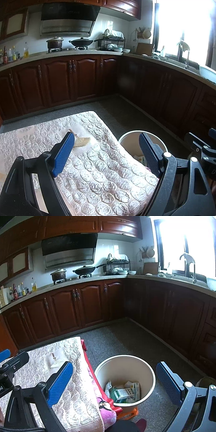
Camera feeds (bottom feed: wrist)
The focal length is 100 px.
Query: Guess how far the pink cloth at 105,407 is from the lens.
(a) 17.9 centimetres (b) 8.3 centimetres (c) 38.3 centimetres
Result: a
Query: Guess how far the bin at 152,375 is from the lens.
(a) 18.2 centimetres (b) 38.0 centimetres
Result: b
Query: Guess how far the floor at 120,339 is from the lens.
(a) 80.6 centimetres (b) 137.8 centimetres
Result: b
Query: Guess how far the trash at 124,392 is from the lens.
(a) 44.3 centimetres (b) 63.5 centimetres
Result: a
Query: Guess how far point 33,277 is from the lens.
(a) 123.8 centimetres (b) 196.4 centimetres
Result: a
Query: Guess how far point 168,358 is from the lens.
(a) 52.1 centimetres (b) 172.8 centimetres (c) 94.9 centimetres
Result: c
Query: Guess how far point 177,354 is from the lens.
(a) 96.0 centimetres (b) 44.7 centimetres
Result: a
Query: Which one's nearer, point 82,414 or point 130,311?
(a) point 82,414 (b) point 130,311
Result: a
